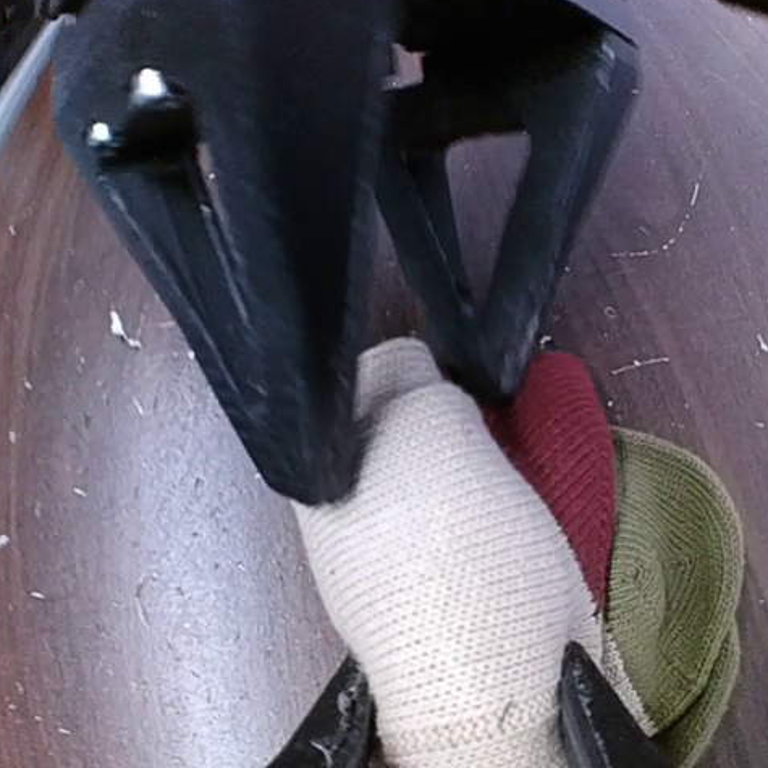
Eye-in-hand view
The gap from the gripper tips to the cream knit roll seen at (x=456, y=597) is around 3.1 cm.
